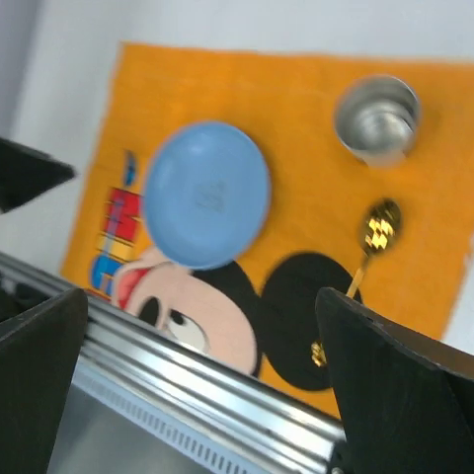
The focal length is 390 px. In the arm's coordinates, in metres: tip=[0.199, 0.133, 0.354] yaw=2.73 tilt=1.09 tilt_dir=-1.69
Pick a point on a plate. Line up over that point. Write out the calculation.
Plate: pixel (206, 185)
Spot straight below the gripper: (346, 294)
Gap right in the image ≈ -0.181 m
Gap up in the image ≈ 0.153 m
Image right, in the arm's axes = (cos(yaw), sin(yaw)) = (cos(2.73), sin(2.73)) = (-0.916, 0.400)
Image up, in the arm's axes = (-sin(yaw), cos(yaw)) = (-0.400, -0.916)
Move = gap right · image right + gap up · image up = -0.181 · (-0.916, 0.400) + 0.153 · (-0.400, -0.916) = (0.105, -0.213) m
Target = tip + move = (0.199, 0.133) + (0.105, -0.213) = (0.304, -0.080) m
Distance to move = √(0.105² + (-0.213)²) = 0.237 m
Lined up before moving (within 0.02 m)? 0.237 ≥ 0.02, so no
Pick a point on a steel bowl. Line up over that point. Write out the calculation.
Steel bowl: pixel (378, 113)
Spot straight below the gripper: (346, 294)
Gap right in the image ≈ 0.048 m
Gap up in the image ≈ 0.204 m
Image right, in the arm's axes = (cos(yaw), sin(yaw)) = (cos(2.73), sin(2.73)) = (-0.916, 0.400)
Image up, in the arm's axes = (-sin(yaw), cos(yaw)) = (-0.400, -0.916)
Move = gap right · image right + gap up · image up = 0.048 · (-0.916, 0.400) + 0.204 · (-0.400, -0.916) = (-0.126, -0.168) m
Target = tip + move = (0.199, 0.133) + (-0.126, -0.168) = (0.073, -0.035) m
Distance to move = √((-0.126)² + (-0.168)²) = 0.210 m
Lined up before moving (within 0.02 m)? 0.210 ≥ 0.02, so no
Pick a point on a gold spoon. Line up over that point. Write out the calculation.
Gold spoon: pixel (382, 222)
Spot straight below the gripper: (346, 294)
Gap right in the image ≈ 0.046 m
Gap up in the image ≈ 0.078 m
Image right, in the arm's axes = (cos(yaw), sin(yaw)) = (cos(2.73), sin(2.73)) = (-0.916, 0.400)
Image up, in the arm's axes = (-sin(yaw), cos(yaw)) = (-0.400, -0.916)
Move = gap right · image right + gap up · image up = 0.046 · (-0.916, 0.400) + 0.078 · (-0.400, -0.916) = (-0.073, -0.053) m
Target = tip + move = (0.199, 0.133) + (-0.073, -0.053) = (0.126, 0.080) m
Distance to move = √((-0.073)² + (-0.053)²) = 0.090 m
Lined up before moving (within 0.02 m)? 0.090 ≥ 0.02, so no
